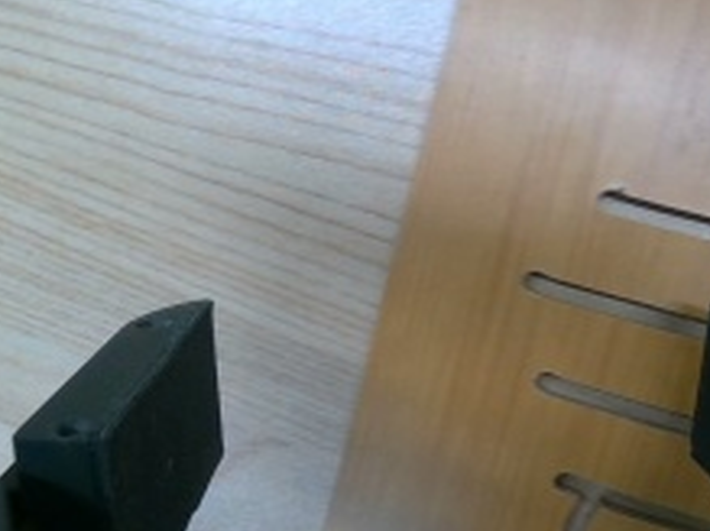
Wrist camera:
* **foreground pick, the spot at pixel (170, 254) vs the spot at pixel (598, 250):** spot at pixel (598, 250)
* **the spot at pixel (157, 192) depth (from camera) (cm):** 13.1
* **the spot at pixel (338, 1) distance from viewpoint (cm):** 12.0
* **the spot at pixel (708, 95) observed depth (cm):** 10.5
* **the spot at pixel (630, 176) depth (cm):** 10.9
